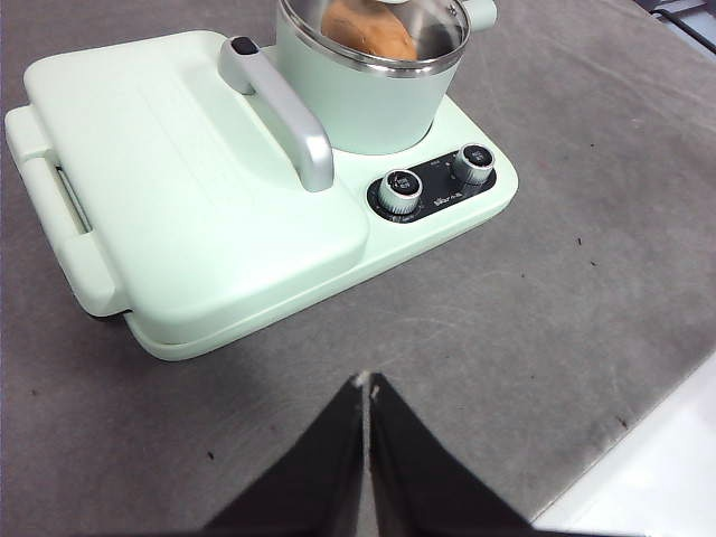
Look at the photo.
Which is nearest the camera out of the surface at [100, 359] and the surface at [568, 71]?
1. the surface at [568, 71] 2. the surface at [100, 359]
-> 2
Which is nearest the camera out of the surface at [505, 200] and the surface at [124, 341]?
1. the surface at [505, 200] 2. the surface at [124, 341]
-> 2
Which is nearest the camera out of the surface at [62, 273] and the surface at [544, 24]?
1. the surface at [544, 24] 2. the surface at [62, 273]
-> 2
What's the camera depth reading for the surface at [535, 151]?
1. 273 mm 2. 584 mm
-> 2
If I drew a straight line from the surface at [505, 200] to the surface at [100, 359], how long would it be?
1. 82 mm 2. 169 mm 3. 345 mm
-> 3
